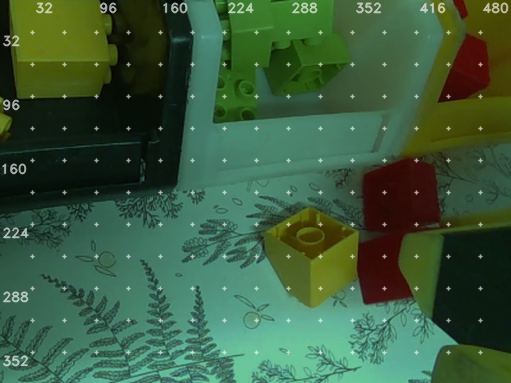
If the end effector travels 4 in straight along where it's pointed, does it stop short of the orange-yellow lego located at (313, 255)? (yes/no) yes
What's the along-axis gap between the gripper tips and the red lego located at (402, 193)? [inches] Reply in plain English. That'd be 6.1 in.
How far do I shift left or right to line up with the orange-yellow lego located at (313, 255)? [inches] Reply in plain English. Approximately 2.3 in to the right.
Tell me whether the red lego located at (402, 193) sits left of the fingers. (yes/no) no
